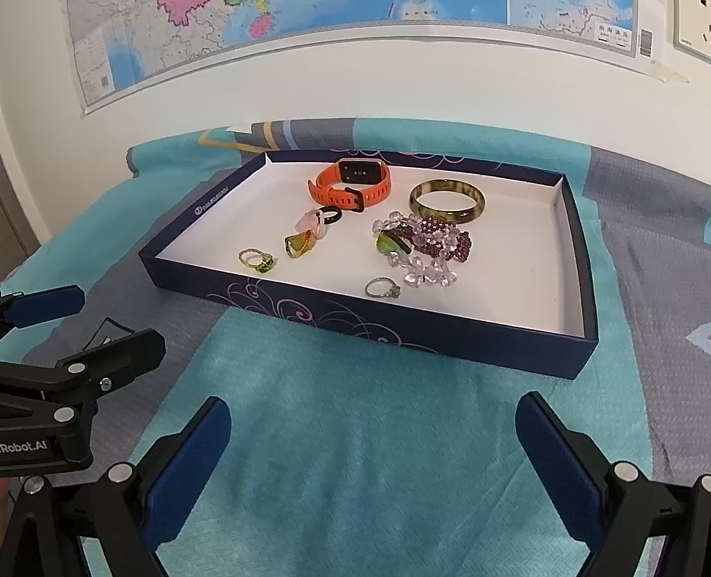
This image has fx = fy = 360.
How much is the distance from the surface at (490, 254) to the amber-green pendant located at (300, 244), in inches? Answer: Approximately 5.2 in.
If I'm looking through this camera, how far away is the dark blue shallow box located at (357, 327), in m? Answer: Somewhere near 0.183 m.
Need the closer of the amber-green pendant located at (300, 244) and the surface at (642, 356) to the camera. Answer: The nearer one is the surface at (642, 356).
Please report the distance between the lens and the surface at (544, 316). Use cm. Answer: Approximately 18.3 cm.
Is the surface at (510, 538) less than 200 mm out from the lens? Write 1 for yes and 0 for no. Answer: 1
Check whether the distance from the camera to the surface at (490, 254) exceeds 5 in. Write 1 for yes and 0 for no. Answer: 1
